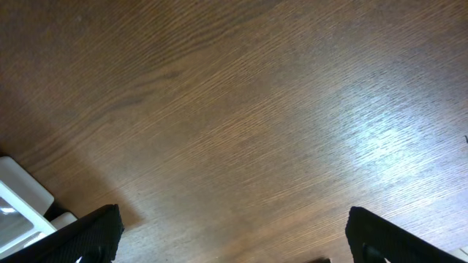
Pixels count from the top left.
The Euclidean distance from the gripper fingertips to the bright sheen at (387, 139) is 0.234 m.
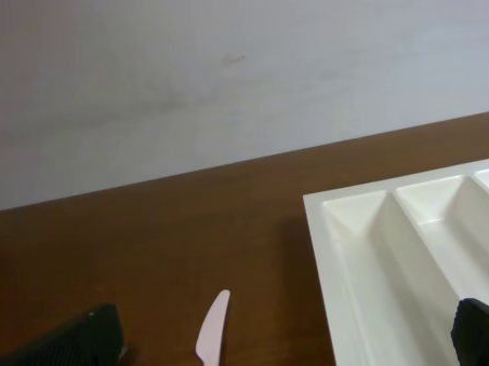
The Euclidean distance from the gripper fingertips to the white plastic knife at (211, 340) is 0.237 m.
